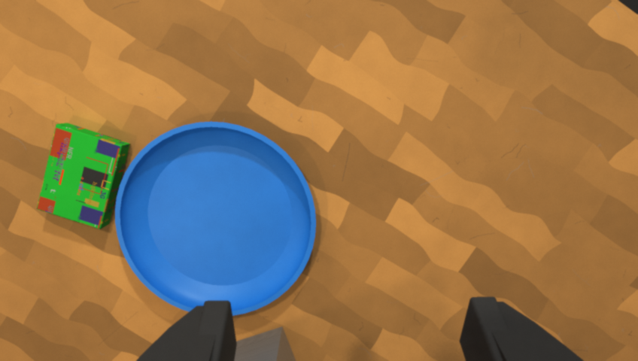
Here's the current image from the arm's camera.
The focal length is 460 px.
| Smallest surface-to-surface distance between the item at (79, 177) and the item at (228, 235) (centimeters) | 0.7 centimeters |
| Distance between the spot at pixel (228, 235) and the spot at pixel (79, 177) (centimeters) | 11.7 centimeters |
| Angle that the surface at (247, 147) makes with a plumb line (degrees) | 62 deg |
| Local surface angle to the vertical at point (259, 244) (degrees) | 90 deg |
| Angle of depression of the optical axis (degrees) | 80 deg |
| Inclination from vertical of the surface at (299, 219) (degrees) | 58 deg |
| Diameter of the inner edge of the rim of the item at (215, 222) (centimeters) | 14.3 centimeters |
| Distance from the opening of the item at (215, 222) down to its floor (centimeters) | 1.6 centimeters |
